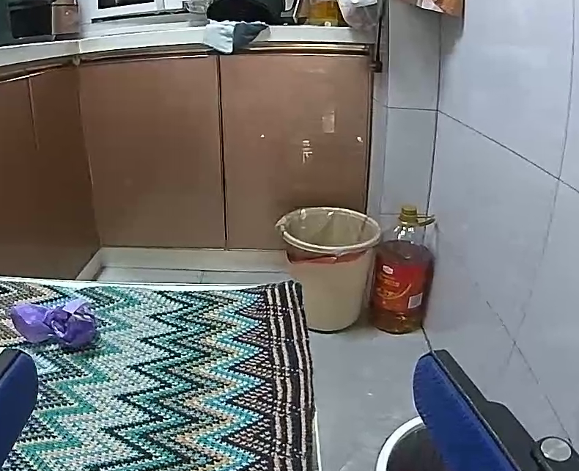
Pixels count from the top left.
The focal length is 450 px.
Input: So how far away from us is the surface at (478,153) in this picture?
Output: Measured from the camera, the surface at (478,153) is 90.1 cm away.
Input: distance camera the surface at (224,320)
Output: The depth of the surface at (224,320) is 49.6 cm.
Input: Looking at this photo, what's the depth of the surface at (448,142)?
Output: From the viewpoint of this photo, the surface at (448,142) is 107.6 cm away.
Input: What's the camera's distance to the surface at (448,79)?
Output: Seen from the camera, the surface at (448,79) lies at a depth of 103.6 cm.
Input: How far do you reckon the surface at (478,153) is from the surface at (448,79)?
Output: Going straight from the surface at (478,153) to the surface at (448,79) covers 25.1 cm.
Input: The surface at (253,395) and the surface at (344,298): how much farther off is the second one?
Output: Depth-wise, the surface at (344,298) exceeds the surface at (253,395) by 80.3 cm.
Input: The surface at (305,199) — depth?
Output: Seen from the camera, the surface at (305,199) lies at a depth of 143.4 cm.
